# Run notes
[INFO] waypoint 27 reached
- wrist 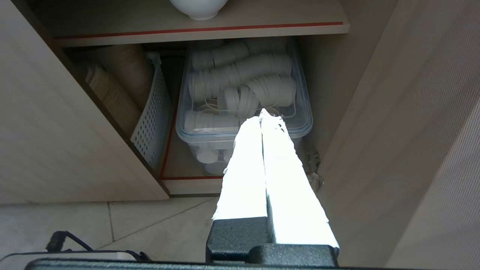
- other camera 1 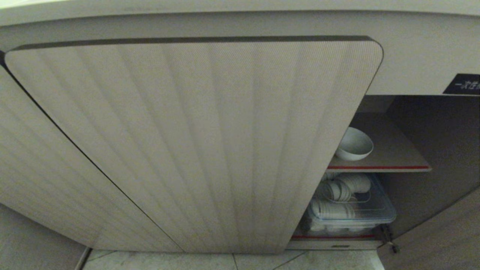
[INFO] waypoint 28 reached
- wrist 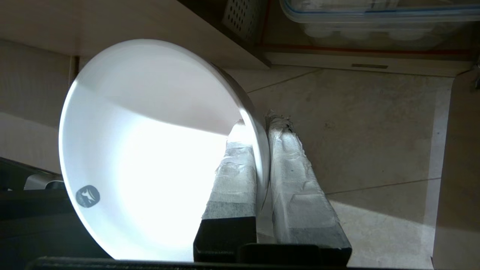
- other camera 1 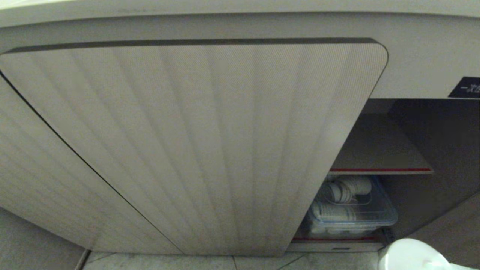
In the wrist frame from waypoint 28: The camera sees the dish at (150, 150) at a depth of 15.5 centimetres.
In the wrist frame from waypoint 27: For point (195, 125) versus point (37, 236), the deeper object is point (37, 236).
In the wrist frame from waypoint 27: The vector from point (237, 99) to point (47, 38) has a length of 37.5 centimetres.
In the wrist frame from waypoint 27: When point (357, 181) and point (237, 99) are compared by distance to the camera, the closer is point (357, 181).
